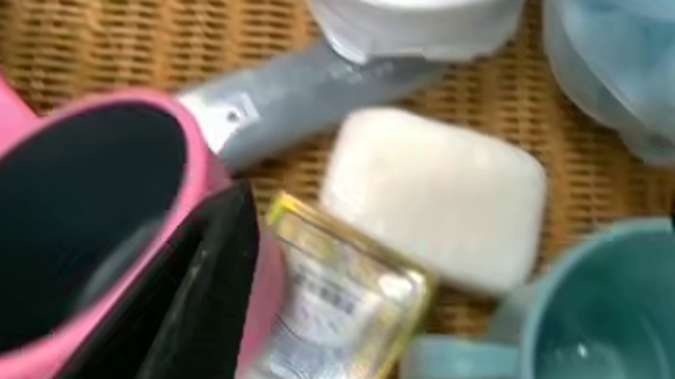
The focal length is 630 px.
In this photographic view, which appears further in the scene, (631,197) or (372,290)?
(631,197)

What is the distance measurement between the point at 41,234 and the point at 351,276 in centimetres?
9.7

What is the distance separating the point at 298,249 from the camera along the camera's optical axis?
211mm

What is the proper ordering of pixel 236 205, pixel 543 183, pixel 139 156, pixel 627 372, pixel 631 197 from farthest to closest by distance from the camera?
pixel 631 197 → pixel 543 183 → pixel 627 372 → pixel 139 156 → pixel 236 205

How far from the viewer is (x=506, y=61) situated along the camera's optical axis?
28.1cm

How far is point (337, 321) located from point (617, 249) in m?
0.090

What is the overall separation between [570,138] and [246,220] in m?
0.202

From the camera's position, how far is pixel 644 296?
194mm

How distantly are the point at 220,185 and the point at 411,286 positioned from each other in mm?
73

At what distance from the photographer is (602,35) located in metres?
0.219

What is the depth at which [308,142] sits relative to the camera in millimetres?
264

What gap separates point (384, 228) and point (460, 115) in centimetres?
7.3

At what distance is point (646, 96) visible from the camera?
0.209 meters

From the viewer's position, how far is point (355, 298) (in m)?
0.205

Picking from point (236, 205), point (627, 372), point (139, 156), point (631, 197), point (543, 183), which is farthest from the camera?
point (631, 197)

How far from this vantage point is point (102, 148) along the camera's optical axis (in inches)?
7.79

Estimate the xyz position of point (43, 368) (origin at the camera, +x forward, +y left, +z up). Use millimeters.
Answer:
(138, 61, -38)

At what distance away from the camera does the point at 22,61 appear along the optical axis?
0.893 feet

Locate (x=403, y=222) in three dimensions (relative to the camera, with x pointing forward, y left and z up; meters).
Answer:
(0.232, -0.025, -0.012)

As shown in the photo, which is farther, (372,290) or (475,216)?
(475,216)

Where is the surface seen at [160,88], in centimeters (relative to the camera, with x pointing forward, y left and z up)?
(27.1, 7.1, 4.1)

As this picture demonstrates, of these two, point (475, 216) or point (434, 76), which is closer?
point (475, 216)

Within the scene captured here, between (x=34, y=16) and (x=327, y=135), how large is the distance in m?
0.132
